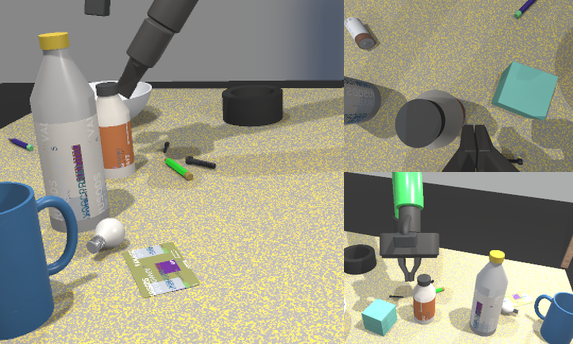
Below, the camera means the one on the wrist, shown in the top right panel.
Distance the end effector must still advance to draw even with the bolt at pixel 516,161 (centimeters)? 4.6 centimetres
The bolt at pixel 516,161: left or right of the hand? right
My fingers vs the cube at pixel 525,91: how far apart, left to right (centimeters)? right by 6.5 centimetres
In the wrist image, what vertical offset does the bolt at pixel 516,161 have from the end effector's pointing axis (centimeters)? down by 9.5 centimetres
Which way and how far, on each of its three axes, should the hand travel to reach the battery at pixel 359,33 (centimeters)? left by 17.2 centimetres / up by 6.1 centimetres / forward by 15.7 centimetres
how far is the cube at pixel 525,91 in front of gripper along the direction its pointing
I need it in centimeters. 6.1 centimetres
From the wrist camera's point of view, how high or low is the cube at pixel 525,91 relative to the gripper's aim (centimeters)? up by 0.7 centimetres
